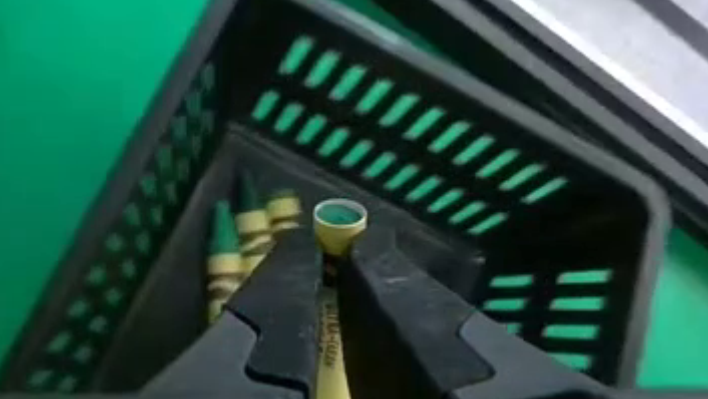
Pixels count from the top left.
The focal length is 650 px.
Query: depth check: the spot at pixel 187,279 vs the spot at pixel 426,45, which is farther
(A) the spot at pixel 187,279
(B) the spot at pixel 426,45
Result: B
Query: depth check: the spot at pixel 590,363 vs the spot at pixel 303,267, which is farther
(A) the spot at pixel 303,267
(B) the spot at pixel 590,363
Result: B
Query: depth check: the small black tray located at 524,199 vs the spot at pixel 452,95, which is farther
(A) the small black tray located at 524,199
(B) the spot at pixel 452,95
Result: A
Query: depth check: the spot at pixel 173,17 vs the spot at pixel 61,301, which is farther
(A) the spot at pixel 61,301
(B) the spot at pixel 173,17
Result: B
Query: How long would a straight line from the spot at pixel 590,363 to the small black tray located at 524,199 be?
(A) 4.2 centimeters
(B) 2.1 centimeters
(C) 8.3 centimeters
(D) 16.2 centimeters
Result: A
